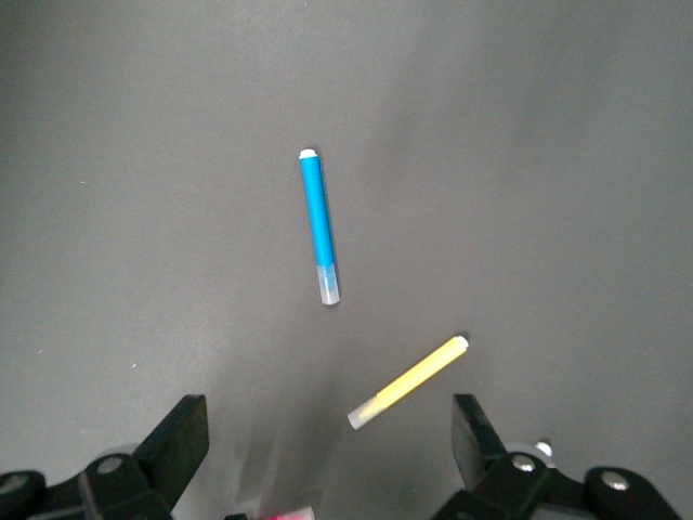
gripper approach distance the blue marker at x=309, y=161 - 19.7 centimetres
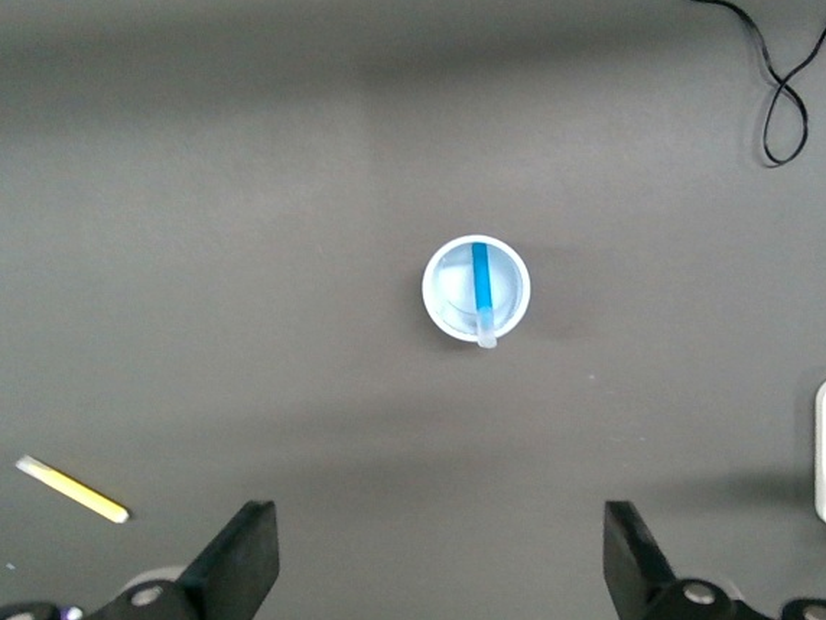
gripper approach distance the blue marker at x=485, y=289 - 37.9 centimetres
